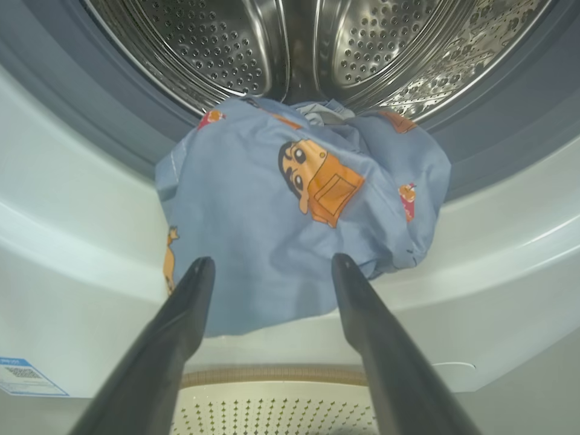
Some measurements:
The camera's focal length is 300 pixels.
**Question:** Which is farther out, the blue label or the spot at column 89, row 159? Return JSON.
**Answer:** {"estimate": "blue label"}

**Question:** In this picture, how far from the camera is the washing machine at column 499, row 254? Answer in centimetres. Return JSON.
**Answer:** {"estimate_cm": 20.8}

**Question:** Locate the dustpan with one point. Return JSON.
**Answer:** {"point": null}

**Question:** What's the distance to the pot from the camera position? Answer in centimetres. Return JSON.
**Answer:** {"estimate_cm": null}

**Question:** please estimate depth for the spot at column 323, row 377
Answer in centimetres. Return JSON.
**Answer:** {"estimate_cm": 27.9}

